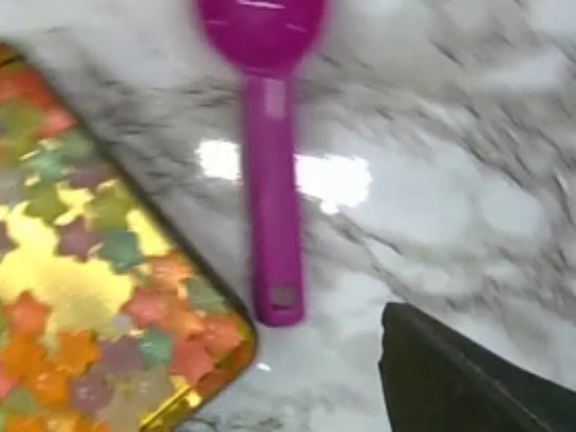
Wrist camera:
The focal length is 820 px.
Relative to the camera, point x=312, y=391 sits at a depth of 38.5 centimetres.
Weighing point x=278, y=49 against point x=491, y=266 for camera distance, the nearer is point x=278, y=49.
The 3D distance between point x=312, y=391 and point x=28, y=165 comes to 16.6 centimetres.
